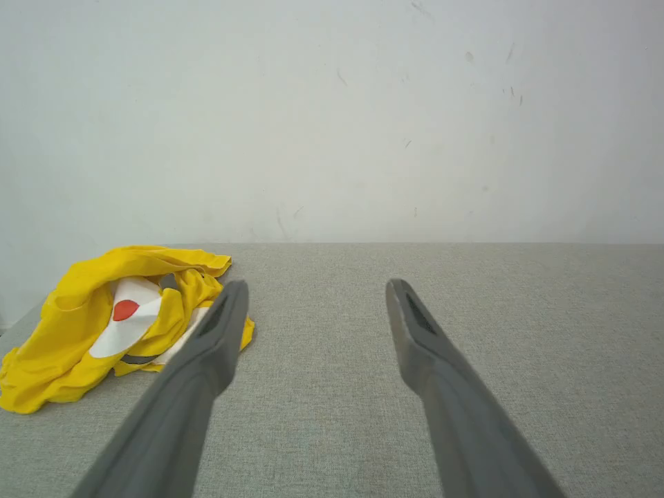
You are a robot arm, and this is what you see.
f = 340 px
Prompt: Please report the distance between the lens and the spot at pixel [252, 163]. Answer in meters.
Response: Around 0.614 m.

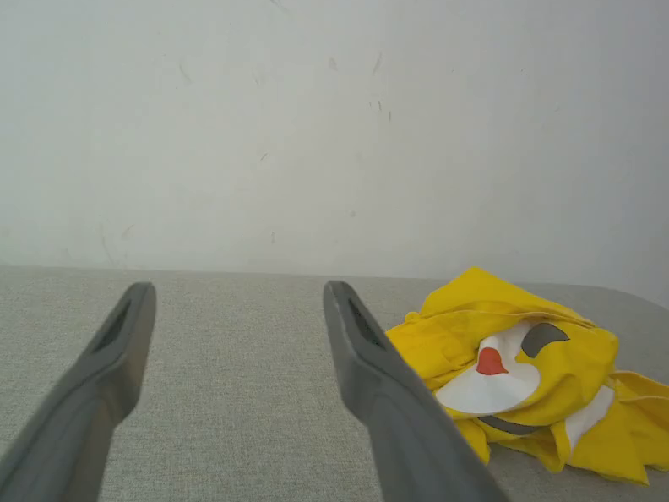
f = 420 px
Prompt: Please report the distance between the lens and the spot at pixel [492, 290]. Answer in meters.
Response: Around 0.338 m.

